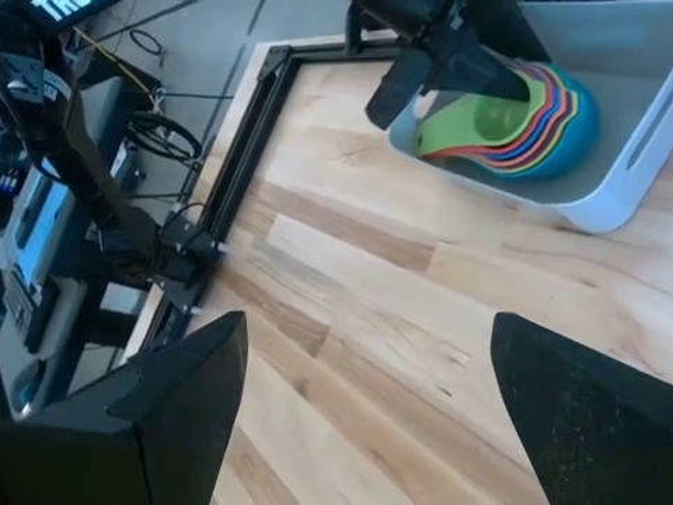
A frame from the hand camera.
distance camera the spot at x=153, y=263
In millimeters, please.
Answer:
669 mm.
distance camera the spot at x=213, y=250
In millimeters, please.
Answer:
695 mm.
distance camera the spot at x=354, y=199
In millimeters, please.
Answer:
534 mm.
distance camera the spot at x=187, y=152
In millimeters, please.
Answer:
1645 mm.
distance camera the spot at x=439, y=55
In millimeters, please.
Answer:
290 mm.
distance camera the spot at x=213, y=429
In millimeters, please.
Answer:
86 mm.
